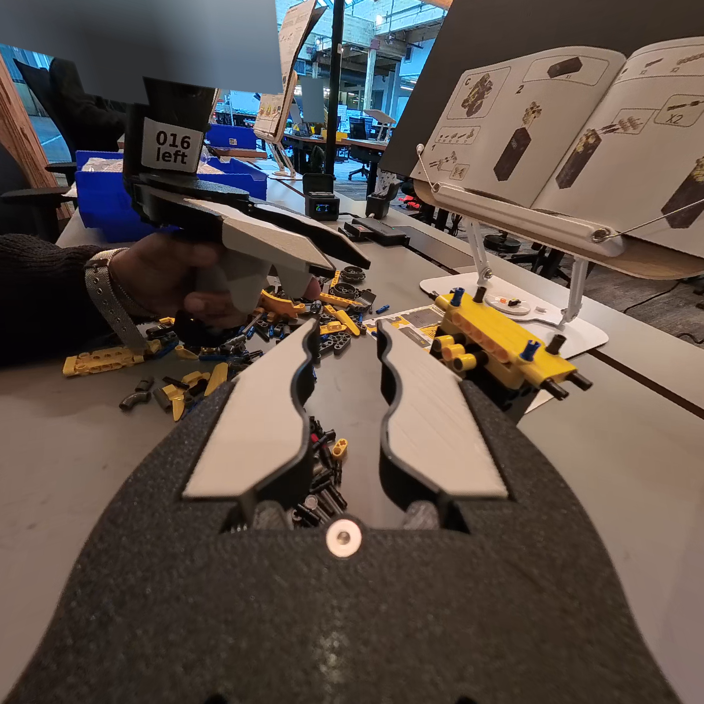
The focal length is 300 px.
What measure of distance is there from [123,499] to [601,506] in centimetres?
27.5

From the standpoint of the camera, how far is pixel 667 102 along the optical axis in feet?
0.72

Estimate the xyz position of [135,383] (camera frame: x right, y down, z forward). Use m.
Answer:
(-0.185, 0.027, 0.252)

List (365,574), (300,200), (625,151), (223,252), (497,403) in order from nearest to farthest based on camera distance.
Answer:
(365,574)
(497,403)
(223,252)
(625,151)
(300,200)

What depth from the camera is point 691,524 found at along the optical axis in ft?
0.66

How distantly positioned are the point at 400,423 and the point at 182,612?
5.6 centimetres

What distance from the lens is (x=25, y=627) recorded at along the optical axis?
0.13 m

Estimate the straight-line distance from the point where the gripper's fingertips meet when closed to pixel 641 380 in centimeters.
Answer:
36.8

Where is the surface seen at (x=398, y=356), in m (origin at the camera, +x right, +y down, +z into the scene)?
(0.017, 0.002, 0.108)

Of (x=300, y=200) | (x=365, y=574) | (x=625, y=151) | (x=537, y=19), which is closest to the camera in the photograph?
(x=365, y=574)

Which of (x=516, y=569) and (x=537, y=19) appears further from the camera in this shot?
(x=537, y=19)

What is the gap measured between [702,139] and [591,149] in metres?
0.07

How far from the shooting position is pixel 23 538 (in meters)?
0.16

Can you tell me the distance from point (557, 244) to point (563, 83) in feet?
0.48

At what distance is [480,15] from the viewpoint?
0.35 meters

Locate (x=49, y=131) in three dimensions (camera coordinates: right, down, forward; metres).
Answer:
(-3.345, -2.436, 3.268)

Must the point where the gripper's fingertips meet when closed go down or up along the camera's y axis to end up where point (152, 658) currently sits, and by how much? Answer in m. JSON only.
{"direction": "down", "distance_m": 0.055}

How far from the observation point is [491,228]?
11.781ft

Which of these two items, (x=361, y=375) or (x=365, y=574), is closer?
(x=365, y=574)

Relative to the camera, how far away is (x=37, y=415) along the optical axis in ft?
0.72

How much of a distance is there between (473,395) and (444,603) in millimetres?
56

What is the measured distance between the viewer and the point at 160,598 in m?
0.04

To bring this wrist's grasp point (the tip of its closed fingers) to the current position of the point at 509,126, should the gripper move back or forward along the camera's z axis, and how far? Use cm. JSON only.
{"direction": "forward", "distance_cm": 15.1}

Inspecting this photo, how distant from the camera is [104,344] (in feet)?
0.94

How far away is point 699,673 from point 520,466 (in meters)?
0.20

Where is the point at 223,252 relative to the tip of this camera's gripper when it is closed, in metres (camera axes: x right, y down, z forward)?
(-0.081, -0.048, 0.033)
